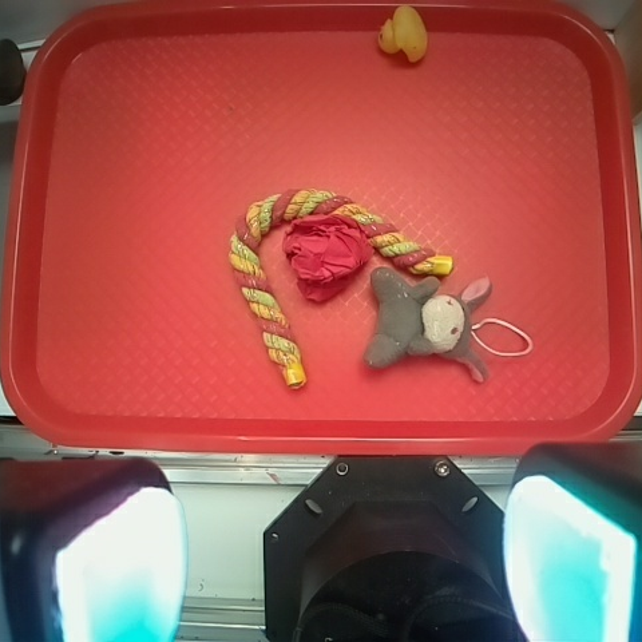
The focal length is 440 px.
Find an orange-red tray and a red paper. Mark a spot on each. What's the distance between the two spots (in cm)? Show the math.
Orange-red tray: at (126, 161), depth ≈ 29.8 cm
Red paper: at (327, 257), depth ≈ 25.9 cm
Difference in the image plane ≈ 15.8 cm
Depth difference = 29.8 - 25.9 = 3.9 cm
Total distance = √(difference in the image plane² + depth difference²) = √(15.8² + 3.9²) = 16.3 cm
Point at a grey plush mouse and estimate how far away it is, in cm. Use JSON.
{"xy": [420, 321], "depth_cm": 26.3}
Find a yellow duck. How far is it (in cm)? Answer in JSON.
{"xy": [404, 34], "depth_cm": 28.6}
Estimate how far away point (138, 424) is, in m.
0.282
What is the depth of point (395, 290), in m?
0.267
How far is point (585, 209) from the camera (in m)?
0.293
